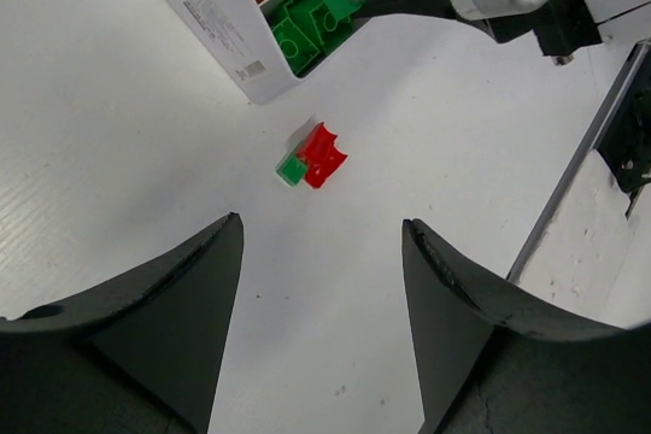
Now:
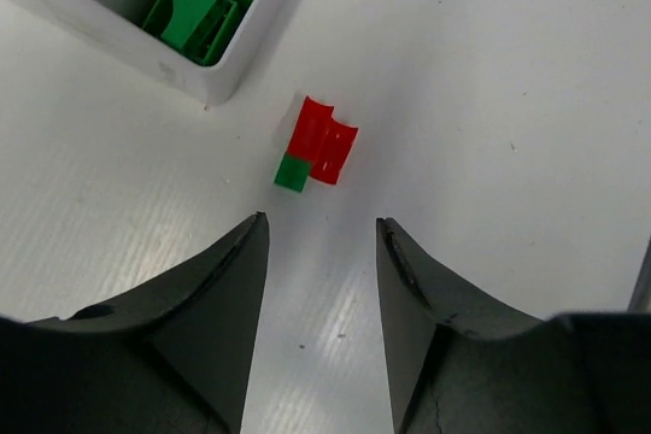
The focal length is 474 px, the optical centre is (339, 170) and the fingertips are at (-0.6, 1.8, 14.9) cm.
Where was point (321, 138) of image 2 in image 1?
[323, 153]
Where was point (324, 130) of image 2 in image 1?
[326, 149]
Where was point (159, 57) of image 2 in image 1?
[264, 58]
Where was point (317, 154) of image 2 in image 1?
[318, 163]
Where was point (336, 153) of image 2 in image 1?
[327, 168]
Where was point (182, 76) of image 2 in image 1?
[262, 76]
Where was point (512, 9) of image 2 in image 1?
[453, 120]
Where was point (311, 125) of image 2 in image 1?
[320, 142]
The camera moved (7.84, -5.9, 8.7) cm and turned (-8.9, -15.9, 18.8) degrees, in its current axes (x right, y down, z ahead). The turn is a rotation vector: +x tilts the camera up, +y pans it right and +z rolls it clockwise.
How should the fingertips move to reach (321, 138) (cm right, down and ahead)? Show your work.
In image 1: (323, 153)
Lens distortion: small
Corrected for the turn = (323, 153) rotated by (8.9, 15.9, -18.8) degrees = (438, 62)
Parallax in x = 438 - 321 = 117 px
Pixels from centre = 438 - 339 = 99 px
Depth = (focal length * move right - pixels from centre * move ahead) / parallax = (474 * 7.84 - 99 * 8.7) / 117 = (3716.16 - 861.3) / 117 = 2854.86 / 117 = 24.4 cm
Right of the camera = (x - centre x) * depth / focal length = (321 - 339) * 24.4 / 474 = -0.9 cm
Down from the camera = (y - centre y) * depth / focal length = (138 - 170) * 24.4 / 474 = -1.6 cm
Offset = (right, down, depth) - fingertips = (-0.9, -1.6, 24.4) - (-0.6, 1.8, 14.9) = (-0.3, -3.4, 9.5) cm
Is that point where the fingertips would close? no
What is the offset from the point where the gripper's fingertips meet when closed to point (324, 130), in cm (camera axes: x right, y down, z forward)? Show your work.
In image 1: (326, 149)
Lens distortion: small
Corrected for the turn = (326, 149) rotated by (8.9, 15.9, -18.8) degrees = (440, 57)
Parallax in x = 440 - 324 = 116 px
Pixels from centre = 440 - 339 = 101 px
Depth = (focal length * move right - pixels from centre * move ahead) / parallax = (474 * 7.84 - 101 * 8.7) / 116 = (3716.16 - 878.7) / 116 = 2837.46 / 116 = 24.5 cm
Right of the camera = (x - centre x) * depth / focal length = (324 - 339) * 24.5 / 474 = -0.8 cm
Down from the camera = (y - centre y) * depth / focal length = (130 - 170) * 24.5 / 474 = -2.1 cm
Offset = (right, down, depth) - fingertips = (-0.8, -2.1, 24.5) - (-0.6, 1.8, 14.9) = (-0.2, -3.9, 9.6) cm
Is that point where the fingertips would close? no
